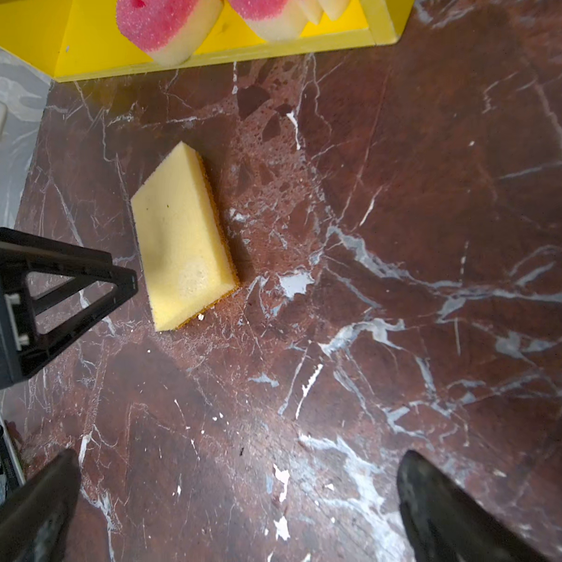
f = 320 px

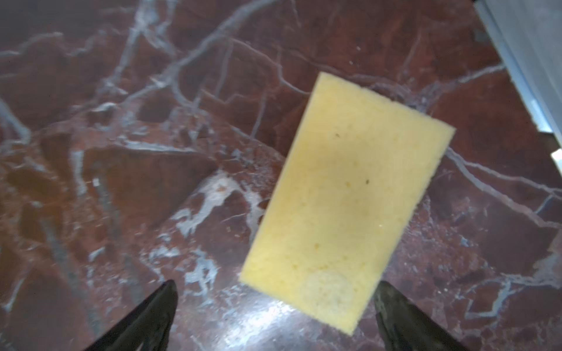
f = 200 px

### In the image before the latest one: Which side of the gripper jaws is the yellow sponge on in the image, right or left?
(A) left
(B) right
(A) left

